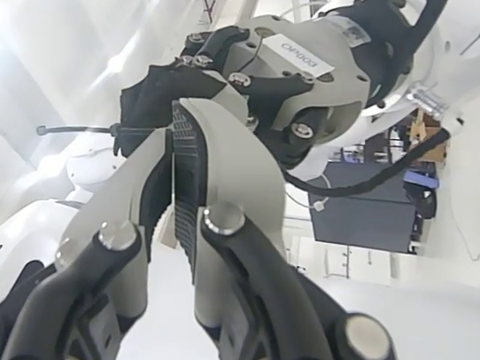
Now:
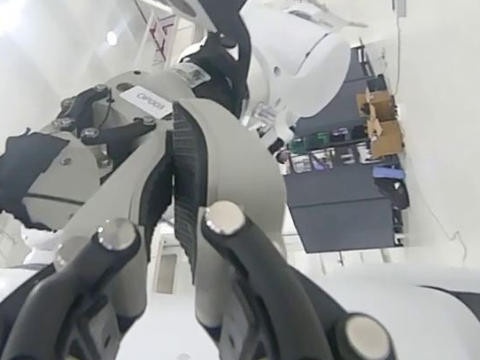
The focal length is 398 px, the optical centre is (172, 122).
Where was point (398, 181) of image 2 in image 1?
[430, 190]
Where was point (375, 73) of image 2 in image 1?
hidden
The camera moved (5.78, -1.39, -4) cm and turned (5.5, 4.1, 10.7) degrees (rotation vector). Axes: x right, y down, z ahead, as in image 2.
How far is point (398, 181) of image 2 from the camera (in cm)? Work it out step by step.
In image 1: (430, 190)
Lens distortion: small
Corrected for the turn = (430, 190) rotated by (-5.5, -4.1, -10.7) degrees = (406, 180)
Disparity in x = 406 - 398 = 8 px, too small to triangulate
Estimated depth ~ 447.4 cm
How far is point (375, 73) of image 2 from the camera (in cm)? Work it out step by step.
In image 1: hidden, so can't triangulate
Estimated depth ~ 468.8 cm
